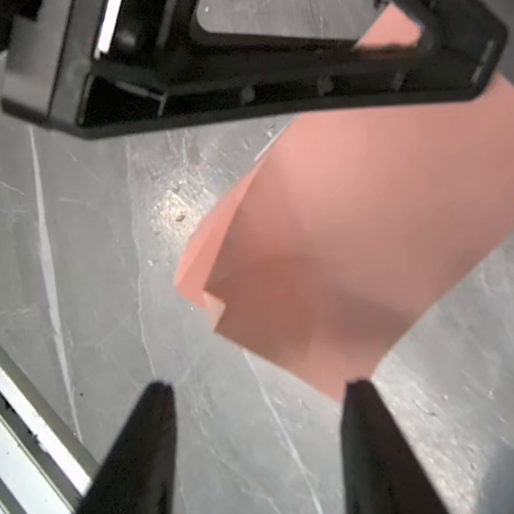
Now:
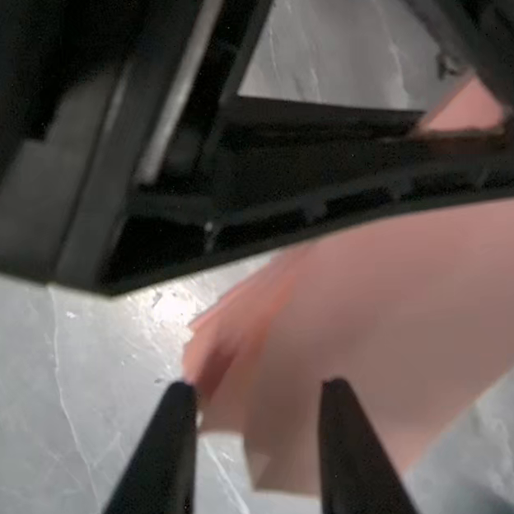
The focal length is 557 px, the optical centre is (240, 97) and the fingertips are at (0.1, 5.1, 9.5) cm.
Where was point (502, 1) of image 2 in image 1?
out of view
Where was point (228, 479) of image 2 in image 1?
[280, 423]
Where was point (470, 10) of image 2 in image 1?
out of view
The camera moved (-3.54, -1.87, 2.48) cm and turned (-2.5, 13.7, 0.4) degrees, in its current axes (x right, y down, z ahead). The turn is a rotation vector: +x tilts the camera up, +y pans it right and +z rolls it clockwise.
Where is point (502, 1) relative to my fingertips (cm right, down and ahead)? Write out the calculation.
In image 1: out of view, so can't triangulate
Depth ≈ 7.8 cm
Right of the camera = (x − centre x) × depth / focal length = (502 − 240) × 7.8 / 557 = 3.7 cm
Down from the camera = (y − centre y) × depth / focal length = (1 − 97) × 7.8 / 557 = -1.3 cm
Offset = (right, down, depth) − fingertips = (3.7, -1.3, 7.8) − (0.1, 5.1, 9.5) = (3.6, -6.4, -1.7) cm
Between the fingers? no
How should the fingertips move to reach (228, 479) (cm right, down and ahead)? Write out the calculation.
In image 1: (280, 423)
Lens distortion: small
Corrected for the turn = (280, 423) rotated by (2.5, -13.7, -0.4) degrees = (149, 395)
Parallax in y = 395 − 479 = -84 px
Pixels from centre = 395 − 97 = 298 px
Depth = (focal length × move down − pixels from centre × move ahead) / parallax = (557 × (-1.87) − 298 × 2.48) / (-84) = (-1041.59 − 739.04) / (-84) = -1780.63 / (-84) = 21.2 cm
Right of the camera ≈ -0.5 cm
Down from the camera ≈ 13.6 cm
Offset = (right, down, depth) − fingertips = (-0.5, 13.6, 21.2) − (0.1, 5.1, 9.5) = (-0.6, 8.5, 11.7) cm
Between the fingers? no
